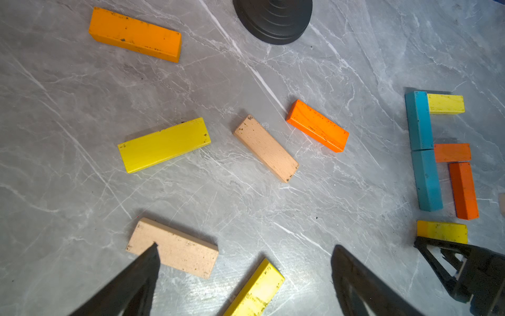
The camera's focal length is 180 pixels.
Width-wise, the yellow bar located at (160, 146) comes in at 0.030 m.
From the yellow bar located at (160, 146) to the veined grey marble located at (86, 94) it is 0.094 m.
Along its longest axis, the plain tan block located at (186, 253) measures 0.088 m.
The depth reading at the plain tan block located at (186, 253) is 0.185 m.
